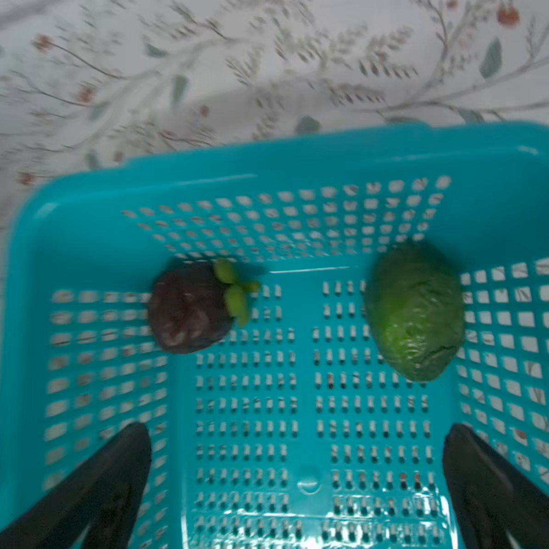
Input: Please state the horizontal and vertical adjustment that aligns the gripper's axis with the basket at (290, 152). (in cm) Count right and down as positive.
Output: [-0.4, -7.2]
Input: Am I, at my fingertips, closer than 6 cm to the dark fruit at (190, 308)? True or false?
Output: false
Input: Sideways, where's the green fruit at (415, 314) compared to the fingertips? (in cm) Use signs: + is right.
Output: 6.4
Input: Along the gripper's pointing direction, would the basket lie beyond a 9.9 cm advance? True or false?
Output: false
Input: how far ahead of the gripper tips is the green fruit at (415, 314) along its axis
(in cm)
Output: 7.9
